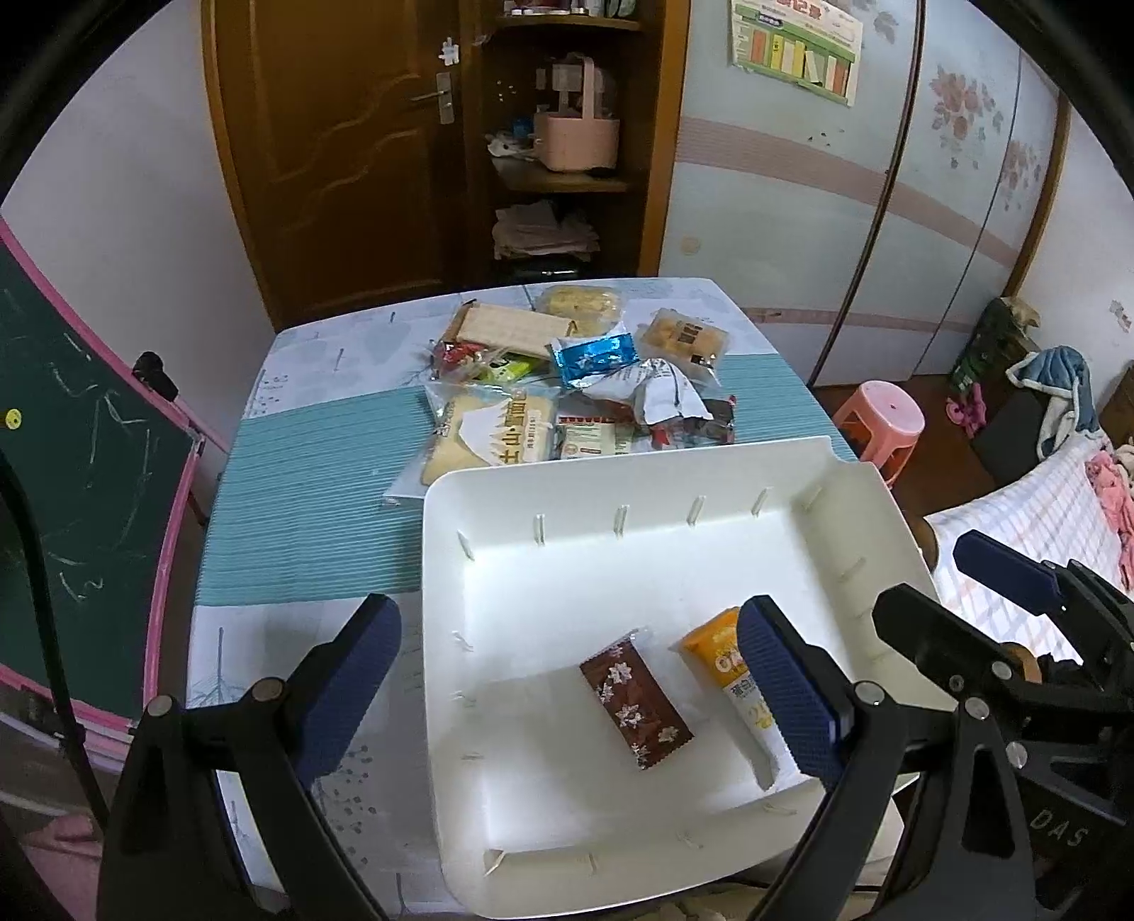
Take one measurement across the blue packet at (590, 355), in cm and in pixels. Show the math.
Real size ≈ 8.0 cm
Endpoints: (556, 366), (633, 342)
Size in pixels = √((633 − 556)² + (366 − 342)²) = 81 px
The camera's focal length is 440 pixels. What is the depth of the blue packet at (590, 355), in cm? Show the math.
Depth = focal length × real size / size in pixels = 440 × 8.0 / 81 = 43.5 cm
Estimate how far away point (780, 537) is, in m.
0.33
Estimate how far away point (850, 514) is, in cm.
28.9
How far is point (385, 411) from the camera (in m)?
0.41
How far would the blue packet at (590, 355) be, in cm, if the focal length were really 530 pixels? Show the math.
Depth = focal length × real size / size in pixels = 530 × 8.0 / 81 = 52.3 cm
